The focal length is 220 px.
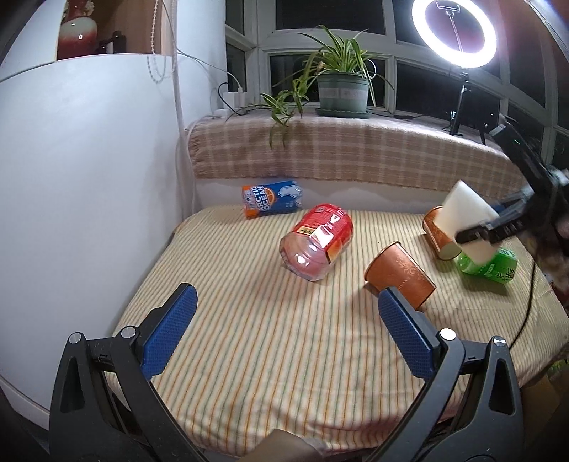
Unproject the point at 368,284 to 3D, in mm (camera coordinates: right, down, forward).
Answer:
(117, 84, 288)

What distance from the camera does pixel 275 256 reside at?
349 millimetres

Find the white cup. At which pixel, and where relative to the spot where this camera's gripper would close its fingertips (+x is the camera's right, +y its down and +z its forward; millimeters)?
[466, 220], offset (210, -40, 61)

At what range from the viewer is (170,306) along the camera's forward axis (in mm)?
81

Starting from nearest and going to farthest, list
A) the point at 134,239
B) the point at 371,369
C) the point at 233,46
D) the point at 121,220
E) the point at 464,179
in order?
the point at 371,369, the point at 121,220, the point at 134,239, the point at 464,179, the point at 233,46

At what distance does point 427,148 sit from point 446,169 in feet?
0.236

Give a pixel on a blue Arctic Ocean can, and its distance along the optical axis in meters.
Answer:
(271, 200), 0.431 meters

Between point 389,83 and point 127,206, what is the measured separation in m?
1.059

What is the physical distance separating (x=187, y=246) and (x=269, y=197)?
18.3 centimetres

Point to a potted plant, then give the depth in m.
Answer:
(342, 89), 0.426 m

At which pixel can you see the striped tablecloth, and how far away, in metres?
(267, 355), 0.208 metres

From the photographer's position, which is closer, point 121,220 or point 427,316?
point 427,316

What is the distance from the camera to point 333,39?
378mm

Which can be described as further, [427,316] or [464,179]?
[464,179]

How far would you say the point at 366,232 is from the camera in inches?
15.48

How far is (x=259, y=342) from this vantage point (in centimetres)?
22.2

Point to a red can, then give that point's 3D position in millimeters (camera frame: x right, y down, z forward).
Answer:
(318, 241), at (40, 20, 264)

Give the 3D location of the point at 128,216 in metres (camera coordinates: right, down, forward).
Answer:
(-0.280, -0.014, 0.319)

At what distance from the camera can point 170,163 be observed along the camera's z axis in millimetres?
430

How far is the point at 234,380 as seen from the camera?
0.591 feet

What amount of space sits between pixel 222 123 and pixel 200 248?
27.6 cm

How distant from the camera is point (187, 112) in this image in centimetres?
44.2

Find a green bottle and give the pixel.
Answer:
(489, 265)
